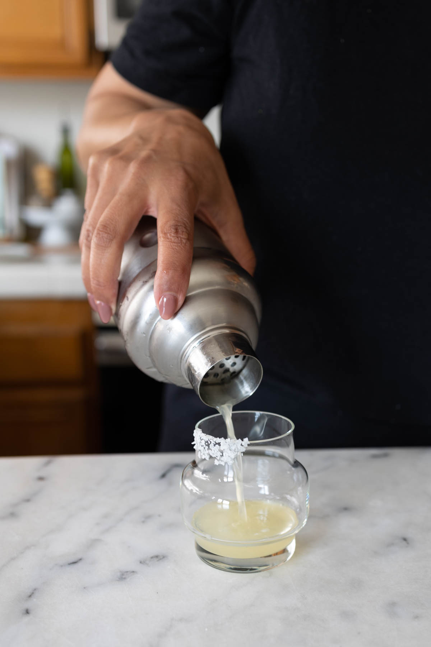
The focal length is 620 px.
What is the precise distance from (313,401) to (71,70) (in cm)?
180

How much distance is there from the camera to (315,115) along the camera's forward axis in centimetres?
73

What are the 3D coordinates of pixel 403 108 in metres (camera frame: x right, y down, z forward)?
(0.22, -0.25, 0.72)

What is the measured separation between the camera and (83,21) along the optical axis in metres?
2.07

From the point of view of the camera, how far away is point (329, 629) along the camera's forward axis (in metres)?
0.40

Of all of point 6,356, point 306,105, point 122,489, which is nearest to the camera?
point 122,489

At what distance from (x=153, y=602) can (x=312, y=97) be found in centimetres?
57

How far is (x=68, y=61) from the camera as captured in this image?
83.4 inches

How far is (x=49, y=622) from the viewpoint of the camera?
409mm

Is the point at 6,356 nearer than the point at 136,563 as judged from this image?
No

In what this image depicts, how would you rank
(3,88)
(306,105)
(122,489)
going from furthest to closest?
(3,88) → (306,105) → (122,489)

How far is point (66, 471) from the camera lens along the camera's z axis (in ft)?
2.10

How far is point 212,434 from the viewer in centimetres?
51

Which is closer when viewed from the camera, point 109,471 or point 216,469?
point 216,469

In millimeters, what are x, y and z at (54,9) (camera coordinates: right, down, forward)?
(-537, -1049, 2066)

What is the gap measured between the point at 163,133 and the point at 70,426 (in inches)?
57.2

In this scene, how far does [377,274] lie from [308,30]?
0.97 feet

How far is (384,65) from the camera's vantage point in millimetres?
714

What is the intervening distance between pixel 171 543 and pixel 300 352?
352 mm

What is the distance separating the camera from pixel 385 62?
714mm

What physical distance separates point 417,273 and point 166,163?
339 millimetres

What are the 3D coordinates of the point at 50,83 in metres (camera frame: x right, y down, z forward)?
(-0.65, -0.94, 2.42)
